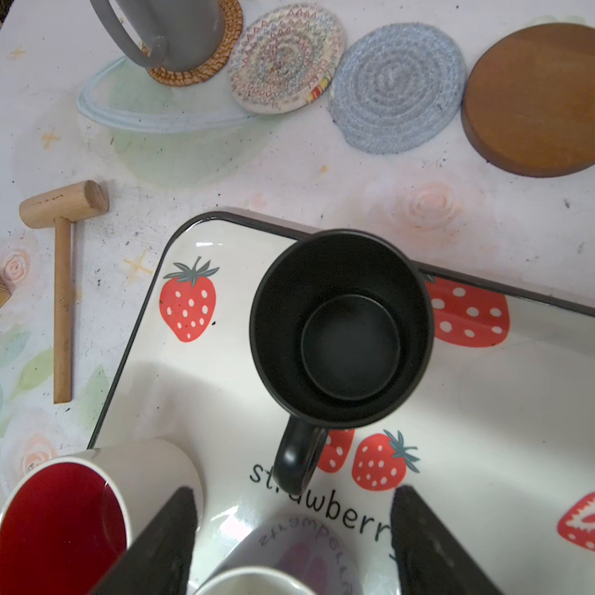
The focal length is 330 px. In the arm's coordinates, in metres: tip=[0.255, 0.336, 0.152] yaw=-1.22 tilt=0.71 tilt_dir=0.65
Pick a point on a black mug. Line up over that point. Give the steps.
Black mug: pixel (341, 330)
Going straight down, the gripper lands at: (339, 437)
Offset right in the image ~ 0.004 m
Offset up in the image ~ 0.068 m
Image right, in the arm's axes = (cos(yaw), sin(yaw)) = (cos(-1.22), sin(-1.22)) = (0.344, -0.939)
Image up, in the arm's axes = (-sin(yaw), cos(yaw)) = (0.939, 0.344)
Move = offset right * image right + offset up * image up = 0.004 * (0.344, -0.939) + 0.068 * (0.939, 0.344) = (0.065, 0.020) m
New position = tip + move = (0.255, 0.336) + (0.065, 0.020) = (0.320, 0.356) m
Length of the move = sqrt(0.065**2 + 0.020**2) = 0.068 m
Lined up before the move (within 0.02 m)? 0.068 >= 0.02, so no
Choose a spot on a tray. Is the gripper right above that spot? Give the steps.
Tray: pixel (537, 407)
Going straight down, the gripper lands at: (339, 437)
Offset right in the image ~ 0.122 m
Offset up in the image ~ 0.020 m
Image right, in the arm's axes = (cos(yaw), sin(yaw)) = (cos(-1.22), sin(-1.22)) = (0.344, -0.939)
Image up, in the arm's axes = (-sin(yaw), cos(yaw)) = (0.939, 0.344)
Move = offset right * image right + offset up * image up = 0.122 * (0.344, -0.939) + 0.020 * (0.939, 0.344) = (0.061, -0.108) m
New position = tip + move = (0.255, 0.336) + (0.061, -0.108) = (0.316, 0.228) m
Length of the move = sqrt(0.061**2 + (-0.108)**2) = 0.124 m
Lined up (within 0.02 m)? 0.124 >= 0.02, so no
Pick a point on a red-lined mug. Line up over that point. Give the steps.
Red-lined mug: pixel (64, 531)
Going straight down, the gripper lands at: (339, 437)
Offset right in the image ~ -0.166 m
Offset up in the image ~ -0.050 m
Image right, in the arm's axes = (cos(yaw), sin(yaw)) = (cos(-1.22), sin(-1.22)) = (0.344, -0.939)
Image up, in the arm's axes = (-sin(yaw), cos(yaw)) = (0.939, 0.344)
Move = offset right * image right + offset up * image up = -0.166 * (0.344, -0.939) + (-0.050) * (0.939, 0.344) = (-0.104, 0.139) m
New position = tip + move = (0.255, 0.336) + (-0.104, 0.139) = (0.151, 0.475) m
Length of the move = sqrt((-0.104)**2 + 0.139**2) = 0.174 m
Lined up before the move (within 0.02 m)? 0.174 >= 0.02, so no
